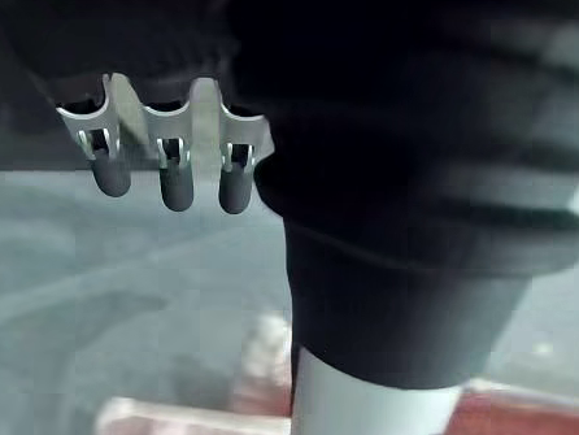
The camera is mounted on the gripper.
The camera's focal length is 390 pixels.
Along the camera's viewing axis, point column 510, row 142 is 1.9 inches out.
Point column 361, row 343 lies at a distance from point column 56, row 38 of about 3.3 inches.
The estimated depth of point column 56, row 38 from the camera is 3.2 inches.
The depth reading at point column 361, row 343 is 2.4 inches.
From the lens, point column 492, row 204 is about 2.1 inches away.
